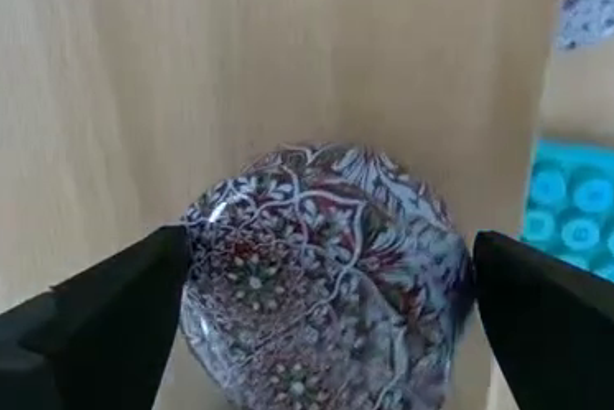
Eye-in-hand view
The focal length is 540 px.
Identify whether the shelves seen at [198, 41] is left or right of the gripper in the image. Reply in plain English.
I'm going with left.

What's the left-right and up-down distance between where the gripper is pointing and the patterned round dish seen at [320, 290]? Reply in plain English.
Shift 0.4 centimetres to the left and 0.1 centimetres down.

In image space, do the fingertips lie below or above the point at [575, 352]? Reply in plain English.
The fingertips appear above the point at [575, 352] in the photo.

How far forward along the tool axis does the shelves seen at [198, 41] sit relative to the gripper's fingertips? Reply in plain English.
Roughly 3.6 centimetres.

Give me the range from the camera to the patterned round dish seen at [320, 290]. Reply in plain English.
It's 9.9 centimetres away.

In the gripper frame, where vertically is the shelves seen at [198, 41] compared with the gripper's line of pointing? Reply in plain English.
Roughly 3.8 centimetres up.

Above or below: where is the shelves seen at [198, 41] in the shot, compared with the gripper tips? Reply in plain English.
In the shot, the shelves seen at [198, 41] is above the gripper tips.

